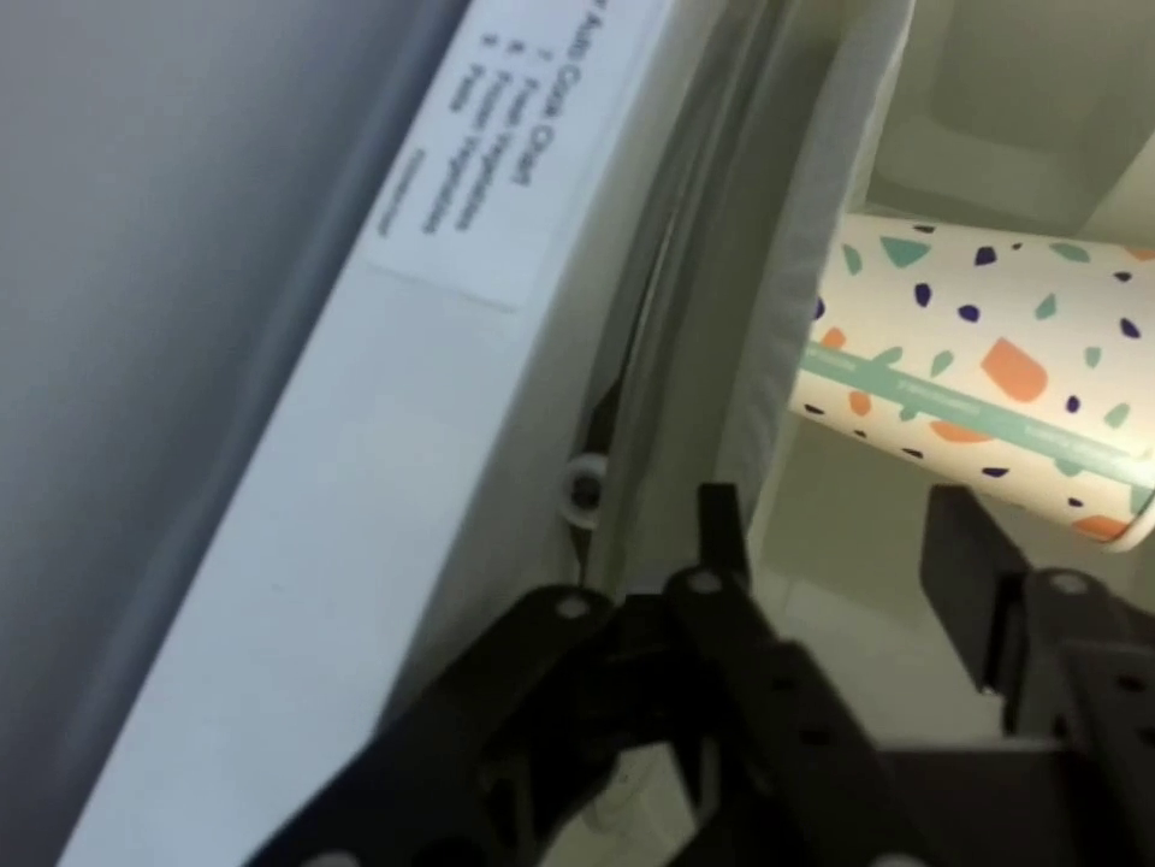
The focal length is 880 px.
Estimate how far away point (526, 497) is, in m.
0.13
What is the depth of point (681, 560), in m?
0.17
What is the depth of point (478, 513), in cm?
11.3
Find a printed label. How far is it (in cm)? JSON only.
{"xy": [522, 104], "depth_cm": 12.4}
